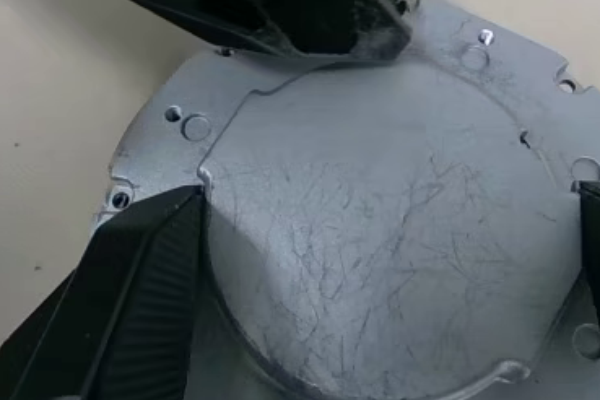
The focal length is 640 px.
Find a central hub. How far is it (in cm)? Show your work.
Position in the image: (392, 234)
Edge pixels: (212, 261), (576, 210)
Size in pixels = sqrt((576 - 212)^2 + (261 - 210)^2) = 368 px
Physical size ≈ 5.5 cm
Distance from the camera = focal length * physical size / size in pixels = 640 * 5.5 / 368 = 9.6 cm
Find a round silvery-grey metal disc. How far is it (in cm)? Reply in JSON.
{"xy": [399, 306], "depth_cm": 9.0}
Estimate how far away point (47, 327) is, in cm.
6.3
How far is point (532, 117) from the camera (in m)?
0.10
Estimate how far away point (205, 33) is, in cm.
10.1
